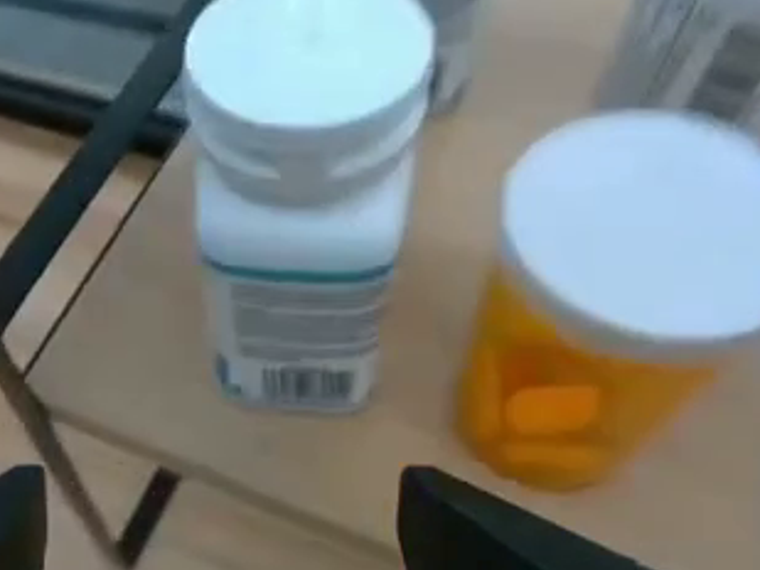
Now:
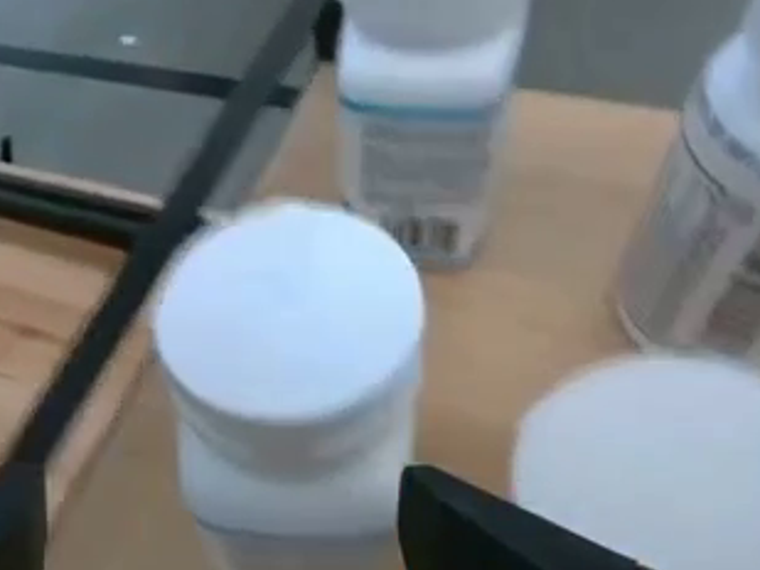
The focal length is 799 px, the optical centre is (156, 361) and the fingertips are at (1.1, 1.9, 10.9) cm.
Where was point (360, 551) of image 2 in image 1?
[356, 294]
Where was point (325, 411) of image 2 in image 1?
[338, 121]
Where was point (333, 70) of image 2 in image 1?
out of view
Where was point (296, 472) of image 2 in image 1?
[305, 196]
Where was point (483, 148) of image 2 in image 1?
out of view
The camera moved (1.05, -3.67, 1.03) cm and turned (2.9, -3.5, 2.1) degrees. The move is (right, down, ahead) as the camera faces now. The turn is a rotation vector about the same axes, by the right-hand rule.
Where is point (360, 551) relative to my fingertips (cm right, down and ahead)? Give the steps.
Same point in image 1: (356, 294)
Lens distortion: small
With the camera's turn undone = (356, 294) rotated by (-2.9, 3.5, -2.1) degrees = (406, 326)
Shift in y = 326 - 551 = -225 px
Pixels from centre = 326 - 361 = -35 px
Depth = (focal length * move down - pixels from centre * move ahead) / shift = (799 * (-3.67) - (-35) * 1.03) / (-225) = (-2932.33 - (-36.05)) / (-225) = -2896.28 / (-225) = 12.9 cm
Right of the camera = (x - centre x) * depth / focal length = (360 - 156) * 12.9 / 799 = 3.3 cm
Down from the camera = (y - centre y) * depth / focal length = (551 - 361) * 12.9 / 799 = 3.1 cm
From the fingertips = (right, down, depth) - fingertips = (3.3, 3.1, 12.9) - (1.1, 1.9, 10.9) = (2.2, 1.2, 2.0) cm
Would closing now pinch that exact spot? maybe
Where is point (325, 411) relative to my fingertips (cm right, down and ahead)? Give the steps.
Same point in image 1: (338, 121)
Lens distortion: small
With the camera's turn undone = (338, 121) rotated by (-2.9, 3.5, -2.1) degrees = (379, 154)
Shift in y = 154 - 411 = -257 px
Pixels from centre = 154 - 361 = -207 px
Depth = (focal length * move down - pixels from centre * move ahead) / shift = (799 * (-3.67) - (-207) * 1.03) / (-257) = (-2932.33 - (-213.21)) / (-257) = -2719.12 / (-257) = 10.6 cm
Right of the camera = (x - centre x) * depth / focal length = (325 - 156) * 10.6 / 799 = 2.2 cm
Down from the camera = (y - centre y) * depth / focal length = (411 - 361) * 10.6 / 799 = 0.7 cm
From the fingertips = (right, down, depth) - fingertips = (2.2, 0.7, 10.6) - (1.1, 1.9, 10.9) = (1.1, -1.2, -0.3) cm
Would closing now pinch that exact spot? maybe
